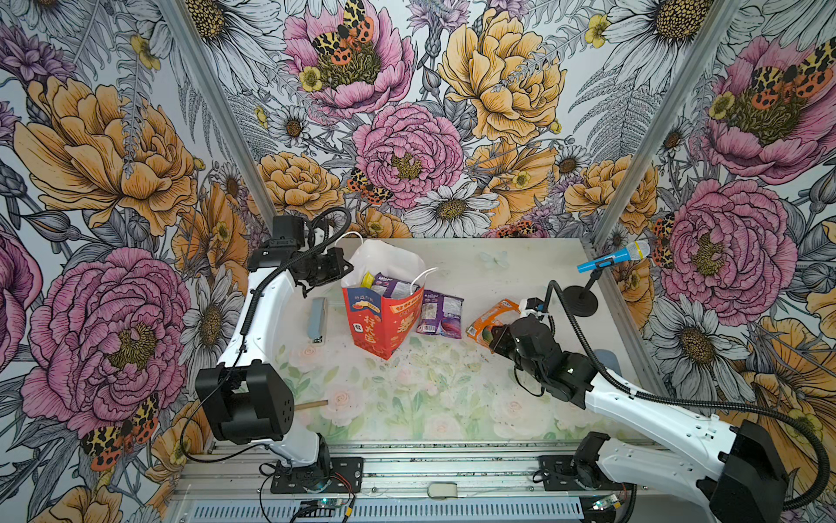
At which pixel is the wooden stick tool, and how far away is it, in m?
(315, 404), 0.866 m
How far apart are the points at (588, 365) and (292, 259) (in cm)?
54.7
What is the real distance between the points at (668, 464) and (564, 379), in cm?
20.3
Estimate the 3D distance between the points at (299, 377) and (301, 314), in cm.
19.9
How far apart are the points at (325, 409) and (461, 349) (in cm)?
40.0
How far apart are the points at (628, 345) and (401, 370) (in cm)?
67.8
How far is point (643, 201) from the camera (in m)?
1.03
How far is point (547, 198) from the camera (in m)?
1.14
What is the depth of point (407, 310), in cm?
80.5
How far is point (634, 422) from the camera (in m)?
0.50
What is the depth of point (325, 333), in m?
0.99
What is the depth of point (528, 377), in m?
0.91
